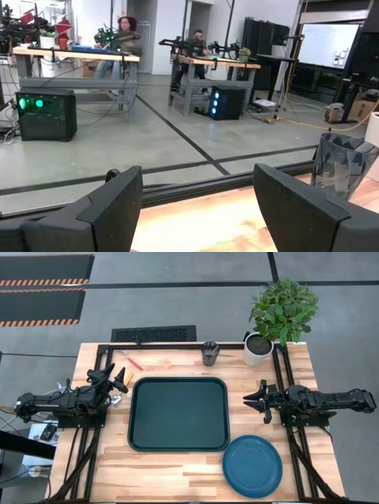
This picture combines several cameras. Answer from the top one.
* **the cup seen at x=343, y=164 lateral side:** Right.
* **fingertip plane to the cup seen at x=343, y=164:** 26.0 cm.
